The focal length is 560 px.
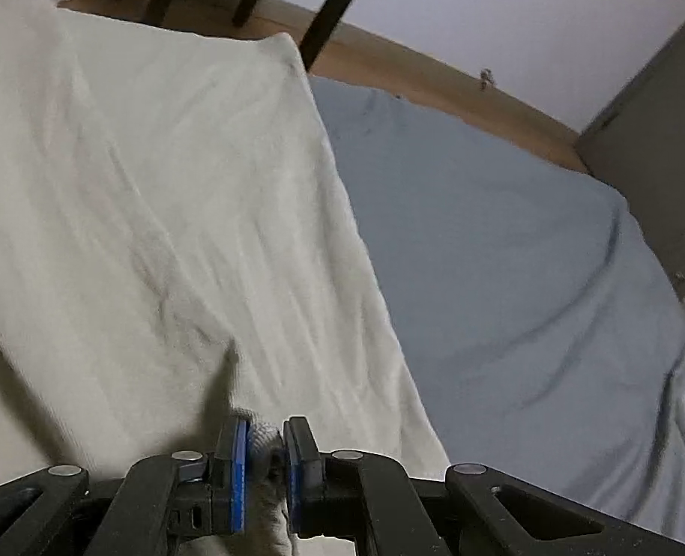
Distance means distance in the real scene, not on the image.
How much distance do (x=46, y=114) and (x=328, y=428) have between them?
0.550 ft

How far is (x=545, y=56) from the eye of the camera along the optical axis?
77.52 inches

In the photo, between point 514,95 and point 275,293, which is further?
point 514,95

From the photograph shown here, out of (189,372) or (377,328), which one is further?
(377,328)

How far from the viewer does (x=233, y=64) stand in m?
0.327

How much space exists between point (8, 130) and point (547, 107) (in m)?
2.396

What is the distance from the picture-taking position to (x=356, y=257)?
0.907ft

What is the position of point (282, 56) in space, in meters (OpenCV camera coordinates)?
(-0.037, -0.149, 0.354)

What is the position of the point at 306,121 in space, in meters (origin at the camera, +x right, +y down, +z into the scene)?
(-0.020, -0.094, 0.328)

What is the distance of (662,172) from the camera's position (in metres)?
2.120

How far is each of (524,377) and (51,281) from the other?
279 mm

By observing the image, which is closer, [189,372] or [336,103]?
[189,372]

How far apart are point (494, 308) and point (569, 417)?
90 mm

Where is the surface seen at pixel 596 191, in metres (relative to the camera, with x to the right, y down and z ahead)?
(0.313, -0.105, 0.632)

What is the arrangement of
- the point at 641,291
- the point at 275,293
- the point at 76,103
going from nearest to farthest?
the point at 76,103 → the point at 275,293 → the point at 641,291

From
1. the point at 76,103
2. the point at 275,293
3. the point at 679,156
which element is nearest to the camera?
the point at 76,103

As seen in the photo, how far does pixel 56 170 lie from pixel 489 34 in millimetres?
1913

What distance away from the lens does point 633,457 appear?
36.8 cm

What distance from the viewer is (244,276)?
0.240 meters

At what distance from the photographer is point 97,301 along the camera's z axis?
0.544ft

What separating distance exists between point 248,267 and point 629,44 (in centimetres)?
241.1

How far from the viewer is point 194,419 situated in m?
0.162

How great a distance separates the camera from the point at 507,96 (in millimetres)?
2085
